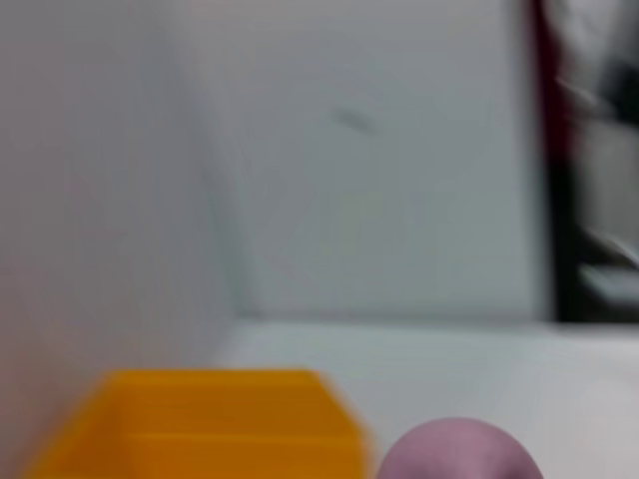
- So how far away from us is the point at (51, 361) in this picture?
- 49.0 centimetres
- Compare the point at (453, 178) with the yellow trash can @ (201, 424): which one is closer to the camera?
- The yellow trash can @ (201, 424)
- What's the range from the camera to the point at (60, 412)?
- 49.8 centimetres
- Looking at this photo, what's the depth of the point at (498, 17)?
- 66.7 centimetres
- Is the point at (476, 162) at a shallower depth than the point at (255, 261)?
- Yes
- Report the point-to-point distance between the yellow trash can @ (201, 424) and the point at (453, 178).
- 42.0 centimetres
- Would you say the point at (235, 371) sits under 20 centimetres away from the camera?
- No
